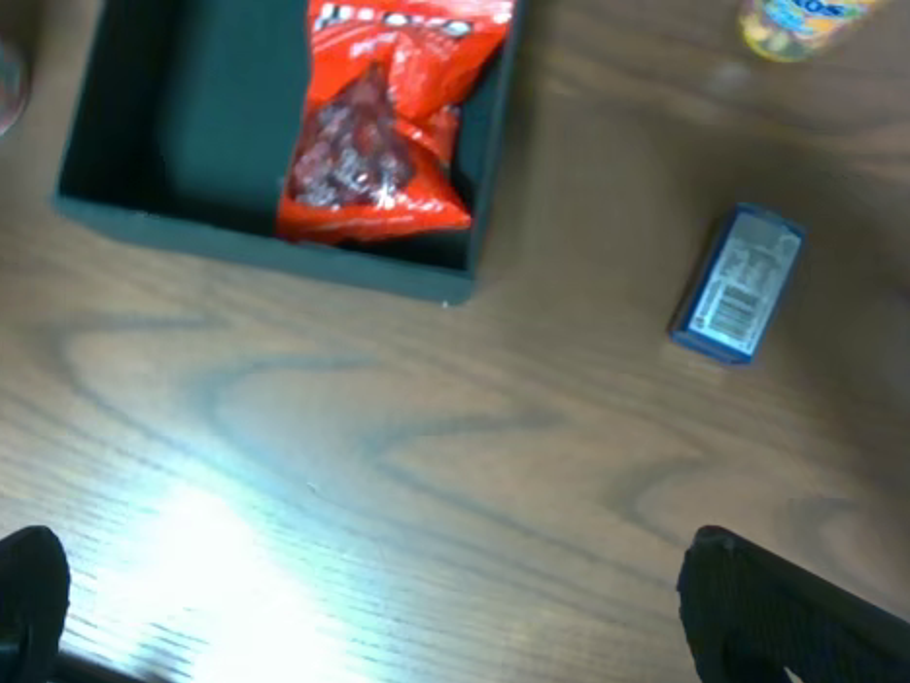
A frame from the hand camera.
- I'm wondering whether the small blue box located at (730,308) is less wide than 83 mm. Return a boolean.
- true
